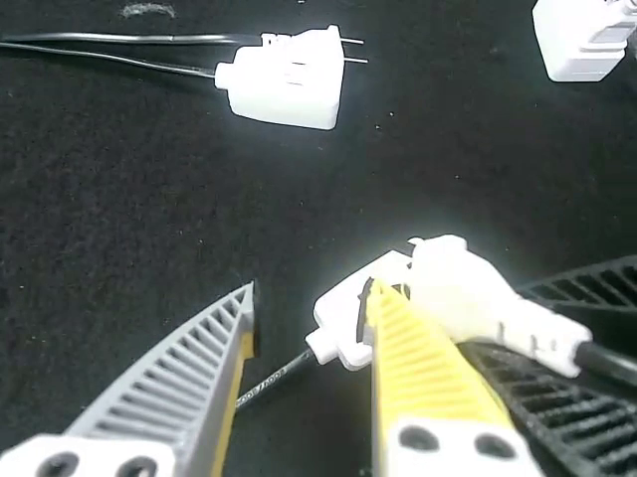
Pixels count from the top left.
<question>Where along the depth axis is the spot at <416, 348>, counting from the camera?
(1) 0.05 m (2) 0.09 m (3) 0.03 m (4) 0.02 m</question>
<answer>(2) 0.09 m</answer>
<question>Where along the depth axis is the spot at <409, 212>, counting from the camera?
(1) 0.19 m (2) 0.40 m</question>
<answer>(1) 0.19 m</answer>
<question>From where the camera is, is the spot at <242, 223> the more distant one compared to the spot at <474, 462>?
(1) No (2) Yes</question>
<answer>(2) Yes</answer>
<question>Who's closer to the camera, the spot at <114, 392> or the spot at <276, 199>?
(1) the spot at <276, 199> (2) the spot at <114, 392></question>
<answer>(2) the spot at <114, 392></answer>
